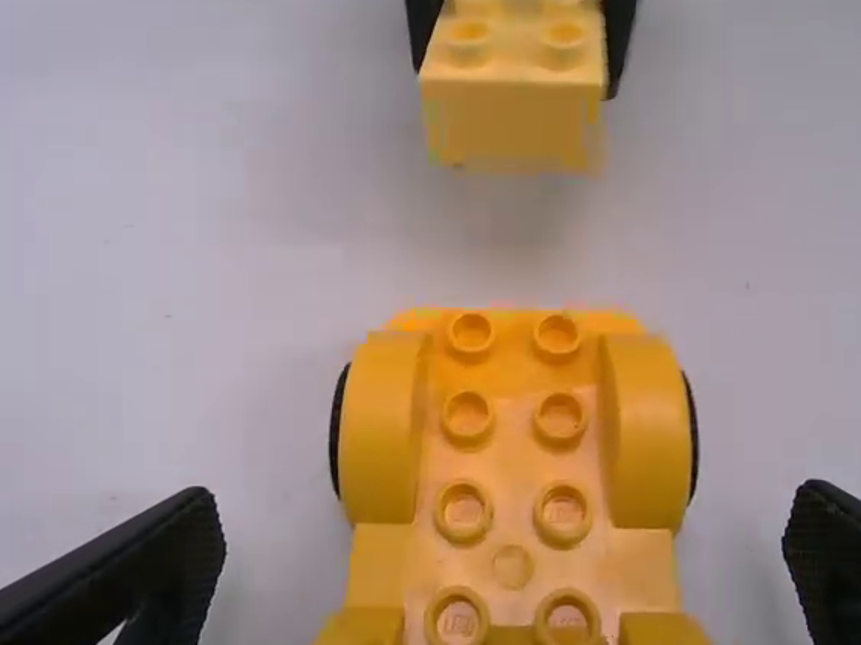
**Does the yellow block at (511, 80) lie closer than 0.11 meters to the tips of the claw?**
yes

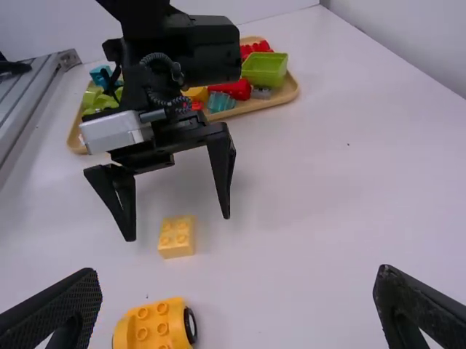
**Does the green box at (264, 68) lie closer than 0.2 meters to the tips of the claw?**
no

